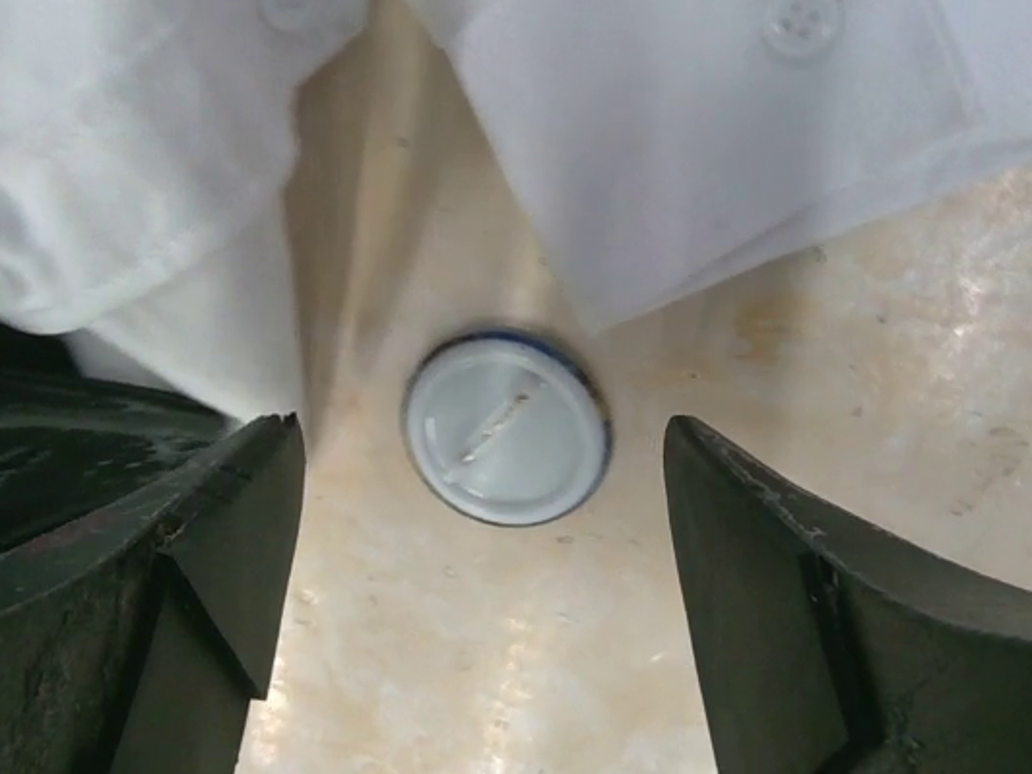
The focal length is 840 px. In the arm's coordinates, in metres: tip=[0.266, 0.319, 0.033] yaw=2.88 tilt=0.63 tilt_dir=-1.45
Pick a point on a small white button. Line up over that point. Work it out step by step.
Small white button: pixel (804, 8)
Going straight down, the gripper lands at: (506, 386)
Gap right in the image ≈ 0.048 m
Gap up in the image ≈ 0.071 m
Image right, in the arm's axes = (cos(yaw), sin(yaw)) = (cos(2.88), sin(2.88)) = (-0.966, 0.259)
Image up, in the arm's axes = (-sin(yaw), cos(yaw)) = (-0.259, -0.966)
Move = gap right × image right + gap up × image up = 0.048 × (-0.966, 0.259) + 0.071 × (-0.259, -0.966) = (-0.065, -0.056) m
Goal = tip + move = (0.266, 0.319) + (-0.065, -0.056) = (0.201, 0.263) m
Length of the move = √((-0.065)² + (-0.056)²) = 0.086 m
Lined up to begin with (within 0.02 m)? 0.086 ≥ 0.02, so no
